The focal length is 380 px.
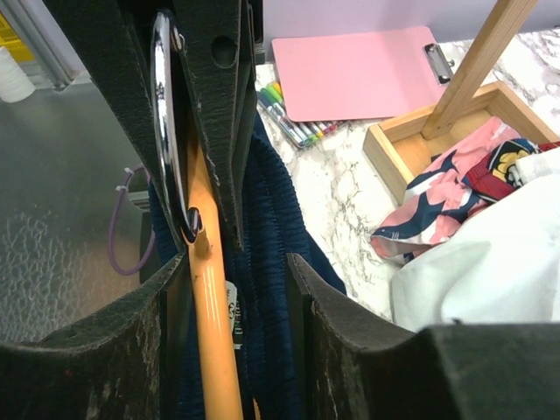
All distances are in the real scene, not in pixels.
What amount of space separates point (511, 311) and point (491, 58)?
1.049ft

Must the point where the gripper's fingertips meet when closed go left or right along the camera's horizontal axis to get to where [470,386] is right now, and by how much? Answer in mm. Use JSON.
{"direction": "right", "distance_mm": 31}

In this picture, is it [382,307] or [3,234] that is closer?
[382,307]

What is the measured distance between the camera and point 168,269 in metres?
0.12

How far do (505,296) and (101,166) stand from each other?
0.59 metres

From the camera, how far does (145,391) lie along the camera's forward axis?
0.247 ft

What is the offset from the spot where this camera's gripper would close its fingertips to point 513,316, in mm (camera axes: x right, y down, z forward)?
(228, 77, 210)

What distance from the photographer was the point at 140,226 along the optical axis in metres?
0.56

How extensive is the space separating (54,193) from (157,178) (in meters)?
0.56

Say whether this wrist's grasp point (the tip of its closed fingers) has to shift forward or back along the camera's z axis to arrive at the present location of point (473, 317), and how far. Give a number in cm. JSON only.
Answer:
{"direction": "forward", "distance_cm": 24.5}

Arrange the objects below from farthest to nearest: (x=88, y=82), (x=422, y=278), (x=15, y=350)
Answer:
(x=88, y=82) → (x=422, y=278) → (x=15, y=350)

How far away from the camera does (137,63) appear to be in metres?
0.11

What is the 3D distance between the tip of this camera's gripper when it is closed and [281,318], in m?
0.03

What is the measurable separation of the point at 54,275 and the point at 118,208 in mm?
133

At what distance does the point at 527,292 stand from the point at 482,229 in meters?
0.08

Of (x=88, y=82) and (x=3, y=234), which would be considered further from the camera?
(x=88, y=82)

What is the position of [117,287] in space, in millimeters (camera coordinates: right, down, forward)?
(-230, 110, 521)

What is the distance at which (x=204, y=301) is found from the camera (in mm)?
121

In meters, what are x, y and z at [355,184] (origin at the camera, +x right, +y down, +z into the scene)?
(0.115, -0.040, 0.596)

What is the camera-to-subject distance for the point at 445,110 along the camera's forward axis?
1.871 ft

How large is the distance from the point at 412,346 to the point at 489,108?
707mm

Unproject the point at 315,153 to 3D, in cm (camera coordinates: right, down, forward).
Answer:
(5.6, -9.2, 62.5)

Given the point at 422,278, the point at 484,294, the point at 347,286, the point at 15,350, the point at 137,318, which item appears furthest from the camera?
the point at 347,286

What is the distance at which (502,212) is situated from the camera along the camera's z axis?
16.88 inches

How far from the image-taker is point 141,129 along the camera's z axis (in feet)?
0.41

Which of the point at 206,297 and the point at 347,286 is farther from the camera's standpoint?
the point at 347,286

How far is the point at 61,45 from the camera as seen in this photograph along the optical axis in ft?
2.17
